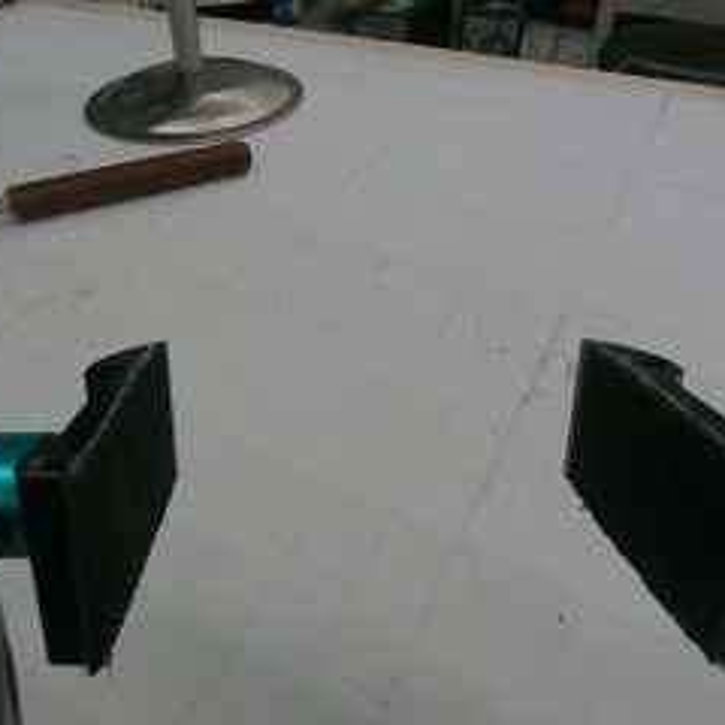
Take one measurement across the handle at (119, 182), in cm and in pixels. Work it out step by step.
Physical span ≈ 12.4 cm
Endpoints: (9, 205), (248, 156)
Span in pixels = √((248 - 9)² + (205 - 156)²) = 244 px
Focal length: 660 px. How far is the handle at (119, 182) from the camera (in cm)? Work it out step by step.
Depth = focal length · physical span / span in pixels = 660 · 12.4 / 244 = 33.5 cm
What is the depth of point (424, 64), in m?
0.48
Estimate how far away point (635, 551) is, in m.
0.09
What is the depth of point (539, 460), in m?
0.21
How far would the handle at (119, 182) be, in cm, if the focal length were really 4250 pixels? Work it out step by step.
Depth = focal length · physical span / span in pixels = 4250 · 12.4 / 244 = 216.0 cm
